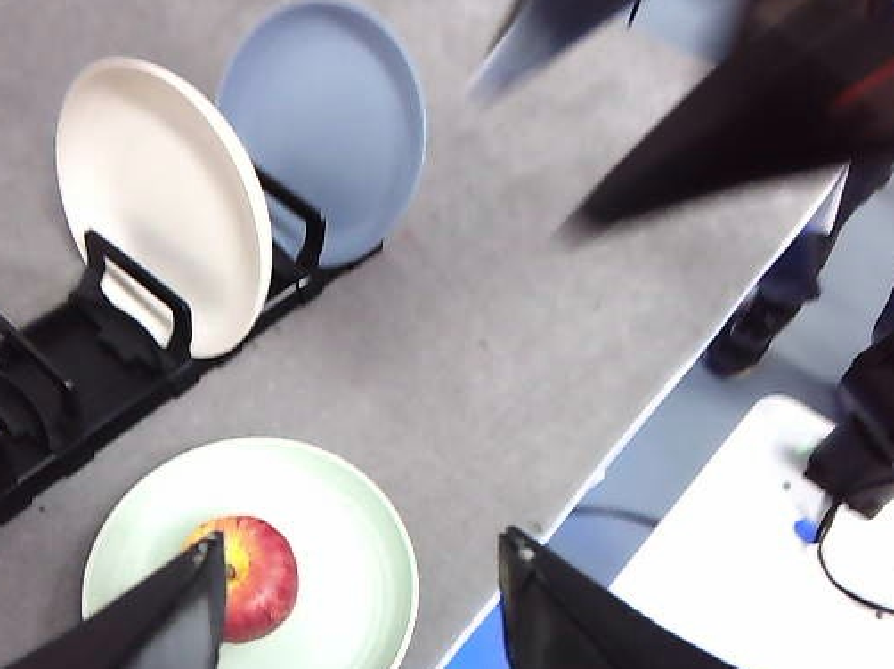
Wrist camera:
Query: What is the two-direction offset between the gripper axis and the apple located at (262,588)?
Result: It's 2.3 inches left and 7.4 inches down.
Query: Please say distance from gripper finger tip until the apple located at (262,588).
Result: Around 13.5 inches to the apple located at (262,588).
